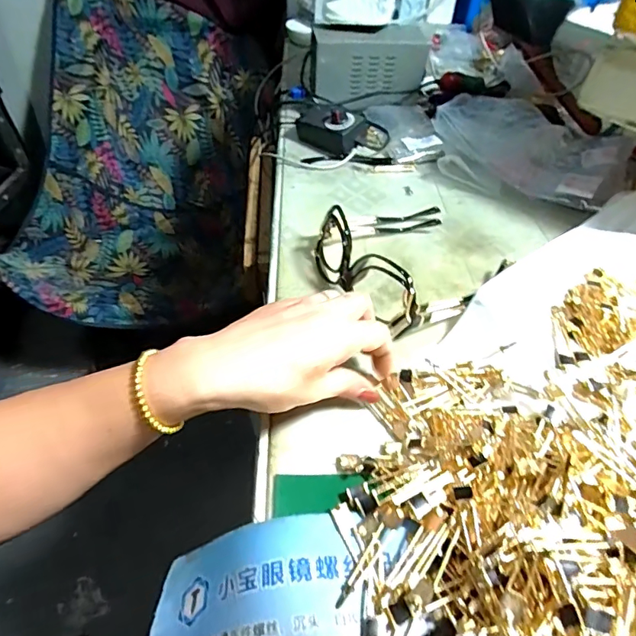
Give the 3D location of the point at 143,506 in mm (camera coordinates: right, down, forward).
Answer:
(-400, 434, 1087)

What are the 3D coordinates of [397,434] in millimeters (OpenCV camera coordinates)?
(58, 85, 344)

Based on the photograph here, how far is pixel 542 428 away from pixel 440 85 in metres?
0.58

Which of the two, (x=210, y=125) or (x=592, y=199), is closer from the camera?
(x=592, y=199)

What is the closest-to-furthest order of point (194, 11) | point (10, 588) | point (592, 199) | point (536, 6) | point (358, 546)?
1. point (358, 546)
2. point (592, 199)
3. point (536, 6)
4. point (10, 588)
5. point (194, 11)

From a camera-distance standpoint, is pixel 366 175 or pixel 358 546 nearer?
pixel 358 546

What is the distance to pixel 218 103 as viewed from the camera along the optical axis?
116.7 cm

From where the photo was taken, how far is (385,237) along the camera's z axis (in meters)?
0.50

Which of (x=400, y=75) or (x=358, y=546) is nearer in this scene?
(x=358, y=546)

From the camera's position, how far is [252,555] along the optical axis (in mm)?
283

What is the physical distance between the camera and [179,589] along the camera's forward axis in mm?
303

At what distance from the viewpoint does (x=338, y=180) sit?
0.58 m

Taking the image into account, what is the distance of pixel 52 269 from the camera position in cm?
102.6

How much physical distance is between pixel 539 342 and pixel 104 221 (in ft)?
3.49

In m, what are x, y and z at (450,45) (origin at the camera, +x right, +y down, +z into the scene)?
(0.217, -0.448, 0.774)

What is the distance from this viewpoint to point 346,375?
336 millimetres

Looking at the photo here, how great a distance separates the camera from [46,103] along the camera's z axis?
1171 mm

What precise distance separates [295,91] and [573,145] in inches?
15.66

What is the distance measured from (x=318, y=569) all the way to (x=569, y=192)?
0.50 meters

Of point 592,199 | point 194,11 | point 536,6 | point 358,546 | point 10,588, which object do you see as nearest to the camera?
point 358,546

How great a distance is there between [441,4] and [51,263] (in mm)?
978

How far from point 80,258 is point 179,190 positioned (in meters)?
0.30

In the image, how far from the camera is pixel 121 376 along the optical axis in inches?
11.39
